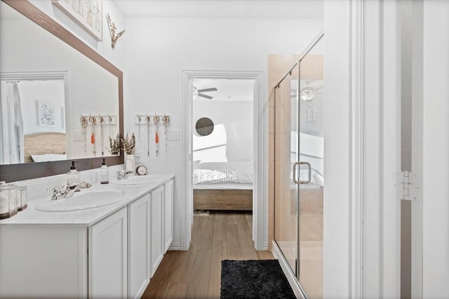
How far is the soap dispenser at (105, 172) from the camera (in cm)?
198.2
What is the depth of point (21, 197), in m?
1.15
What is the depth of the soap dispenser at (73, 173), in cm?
156.2
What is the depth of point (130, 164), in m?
2.54
